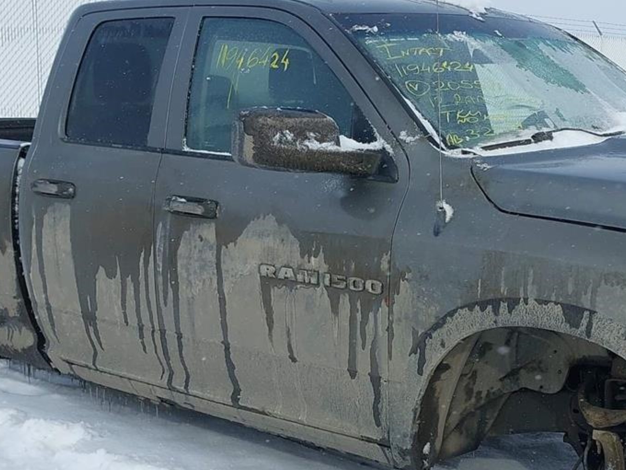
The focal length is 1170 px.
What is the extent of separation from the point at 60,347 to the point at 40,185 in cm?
70

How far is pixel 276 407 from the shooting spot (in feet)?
13.8

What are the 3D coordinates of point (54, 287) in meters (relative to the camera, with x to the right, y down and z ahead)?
(-1.08, 0.23, 5.06)

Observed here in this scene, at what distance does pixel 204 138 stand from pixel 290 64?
0.46m

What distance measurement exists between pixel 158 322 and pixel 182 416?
3.23 ft

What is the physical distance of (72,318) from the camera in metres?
5.02

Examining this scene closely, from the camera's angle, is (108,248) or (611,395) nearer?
(611,395)

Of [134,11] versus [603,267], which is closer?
[603,267]

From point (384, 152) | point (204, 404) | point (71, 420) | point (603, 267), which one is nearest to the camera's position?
point (603, 267)

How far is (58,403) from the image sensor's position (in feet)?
18.6

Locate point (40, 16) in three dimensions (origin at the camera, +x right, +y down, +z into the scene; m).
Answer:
(-4.04, -3.24, 18.42)

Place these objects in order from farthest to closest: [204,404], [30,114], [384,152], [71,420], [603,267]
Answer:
[30,114]
[71,420]
[204,404]
[384,152]
[603,267]

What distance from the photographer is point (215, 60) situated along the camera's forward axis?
14.9 ft

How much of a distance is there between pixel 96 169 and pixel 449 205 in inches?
69.5

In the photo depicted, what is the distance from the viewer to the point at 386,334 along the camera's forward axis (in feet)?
12.3

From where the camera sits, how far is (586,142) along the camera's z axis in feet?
12.6

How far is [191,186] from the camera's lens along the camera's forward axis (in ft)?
14.4

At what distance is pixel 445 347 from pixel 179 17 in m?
1.89

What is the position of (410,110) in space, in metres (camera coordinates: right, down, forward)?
(0.32, -0.40, 3.85)

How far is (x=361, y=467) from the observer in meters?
4.69

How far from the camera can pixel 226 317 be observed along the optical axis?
4267 millimetres

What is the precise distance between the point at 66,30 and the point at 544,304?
9.01 ft
